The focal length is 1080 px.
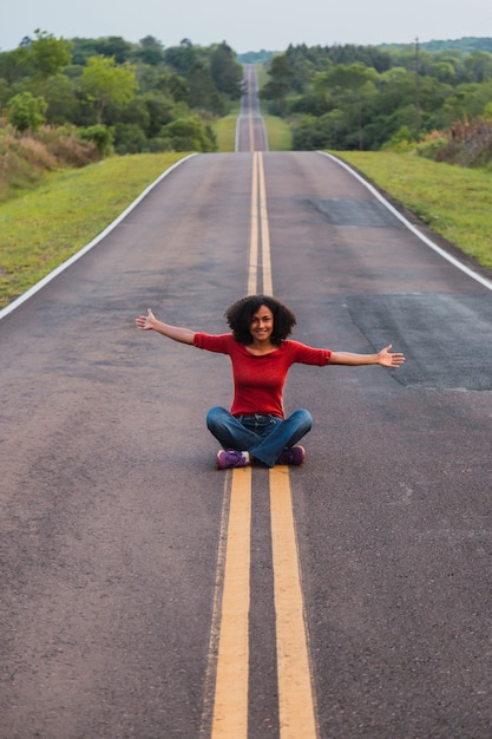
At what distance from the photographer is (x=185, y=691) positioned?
4383 millimetres

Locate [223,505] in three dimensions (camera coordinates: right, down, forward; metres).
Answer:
(-0.14, 0.87, 6.90)

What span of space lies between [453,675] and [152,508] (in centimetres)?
282

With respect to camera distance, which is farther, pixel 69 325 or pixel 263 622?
pixel 69 325

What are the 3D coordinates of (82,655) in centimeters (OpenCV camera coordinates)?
(-71, 125, 472)

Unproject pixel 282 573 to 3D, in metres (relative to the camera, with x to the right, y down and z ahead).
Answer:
(0.19, 1.07, 5.67)

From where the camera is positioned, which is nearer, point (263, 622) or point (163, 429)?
point (263, 622)

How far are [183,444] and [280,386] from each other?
102 centimetres

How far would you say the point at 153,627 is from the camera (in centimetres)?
502

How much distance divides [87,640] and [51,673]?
0.35 metres

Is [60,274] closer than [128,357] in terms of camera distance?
No

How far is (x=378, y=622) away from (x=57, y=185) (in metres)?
34.6

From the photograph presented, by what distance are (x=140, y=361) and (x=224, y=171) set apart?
94.6 ft

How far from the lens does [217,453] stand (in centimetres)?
807

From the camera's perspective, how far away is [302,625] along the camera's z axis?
502 cm

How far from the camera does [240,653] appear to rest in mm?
4719

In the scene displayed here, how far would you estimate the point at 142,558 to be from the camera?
5.94m

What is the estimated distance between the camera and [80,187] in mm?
36250

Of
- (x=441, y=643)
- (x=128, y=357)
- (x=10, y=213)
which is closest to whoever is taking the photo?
(x=441, y=643)

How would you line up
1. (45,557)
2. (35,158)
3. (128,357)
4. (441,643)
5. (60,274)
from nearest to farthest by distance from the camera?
(441,643) → (45,557) → (128,357) → (60,274) → (35,158)

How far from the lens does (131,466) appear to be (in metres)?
7.87

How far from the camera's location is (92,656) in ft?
15.4

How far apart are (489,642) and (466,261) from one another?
55.7ft
